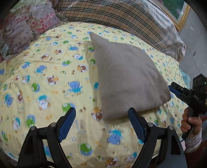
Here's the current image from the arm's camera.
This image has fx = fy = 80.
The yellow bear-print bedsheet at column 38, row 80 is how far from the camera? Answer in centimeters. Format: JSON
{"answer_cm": 15.4}
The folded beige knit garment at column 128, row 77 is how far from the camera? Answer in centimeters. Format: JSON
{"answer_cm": 16.6}
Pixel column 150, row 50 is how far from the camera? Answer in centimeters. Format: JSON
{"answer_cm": 48.8}
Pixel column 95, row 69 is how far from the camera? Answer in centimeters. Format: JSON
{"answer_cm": 23.3}
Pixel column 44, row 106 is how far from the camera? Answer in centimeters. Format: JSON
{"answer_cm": 12.8}
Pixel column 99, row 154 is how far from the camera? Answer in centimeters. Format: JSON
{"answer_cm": 11.1}
